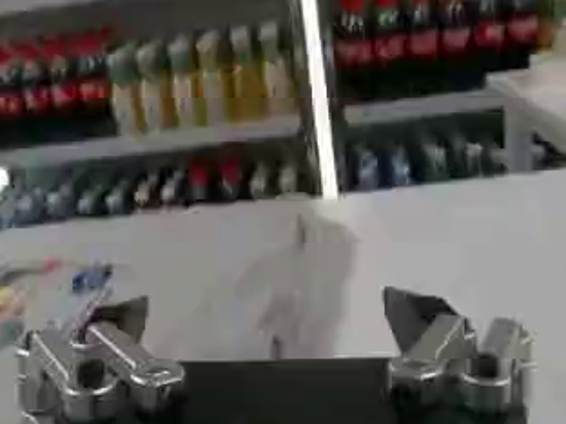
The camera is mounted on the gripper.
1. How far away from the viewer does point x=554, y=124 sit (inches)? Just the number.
34.2
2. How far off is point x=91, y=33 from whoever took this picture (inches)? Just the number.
57.0
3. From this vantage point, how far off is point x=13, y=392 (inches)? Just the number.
15.1
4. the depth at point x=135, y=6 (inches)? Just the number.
62.8
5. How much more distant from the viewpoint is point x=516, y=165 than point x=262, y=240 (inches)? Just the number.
24.0
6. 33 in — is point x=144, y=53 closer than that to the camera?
No.
